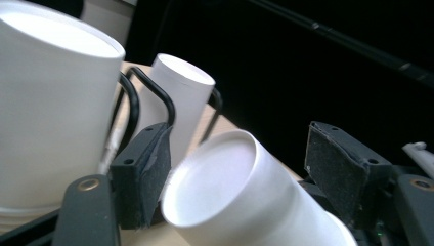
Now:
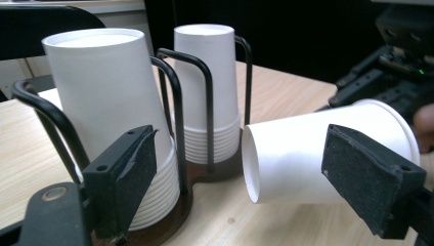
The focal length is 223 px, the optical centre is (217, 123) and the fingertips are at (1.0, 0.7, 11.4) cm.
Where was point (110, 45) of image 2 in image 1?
[83, 53]
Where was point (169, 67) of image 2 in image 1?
[135, 93]
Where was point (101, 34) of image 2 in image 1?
[76, 26]
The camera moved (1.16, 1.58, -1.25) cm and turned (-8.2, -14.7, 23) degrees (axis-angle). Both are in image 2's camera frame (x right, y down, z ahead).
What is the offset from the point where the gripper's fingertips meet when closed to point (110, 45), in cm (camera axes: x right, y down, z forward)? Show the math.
Same point in image 1: (83, 53)
Lens distortion: small
With the camera's turn undone = (83, 53) rotated by (8.2, 14.7, -23) degrees = (127, 71)
Parallax in y = 71 − 45 = 26 px
Pixels from centre = 71 − 123 = -52 px
Depth = (focal length × move down − pixels from centre × move ahead) / parallax = (223 × 1.58 − (-52) × (-1.25)) / 26 = (352.34 − 65) / 26 = 287.34 / 26 = 11.1 cm
Right of the camera = (x − centre x) × depth / focal length = (110 − 217) × 11.1 / 223 = -5.3 cm
Down from the camera = (y − centre y) × depth / focal length = (45 − 123) × 11.1 / 223 = -3.9 cm
Offset = (right, down, depth) − fingertips = (-5.3, -3.9, 11.1) − (1.0, 0.7, 11.4) = (-6.3, -4.6, -0.3) cm
Is that point where the fingertips would close? no
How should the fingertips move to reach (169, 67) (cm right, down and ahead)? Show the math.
Same point in image 1: (135, 93)
Lens distortion: small
With the camera's turn undone = (135, 93) rotated by (8.2, 14.7, -23) degrees = (182, 86)
Parallax in y = 86 − 67 = 19 px
Pixels from centre = 86 − 123 = -37 px
Depth = (focal length × move down − pixels from centre × move ahead) / parallax = (223 × 1.58 − (-37) × (-1.25)) / 19 = (352.34 − 46.25) / 19 = 306.09 / 19 = 16.1 cm
Right of the camera = (x − centre x) × depth / focal length = (169 − 217) × 16.1 / 223 = -3.5 cm
Down from the camera = (y − centre y) × depth / focal length = (67 − 123) × 16.1 / 223 = -4.0 cm
Offset = (right, down, depth) − fingertips = (-3.5, -4.0, 16.1) − (1.0, 0.7, 11.4) = (-4.5, -4.7, 4.7) cm
Is that point where the fingertips would close? no
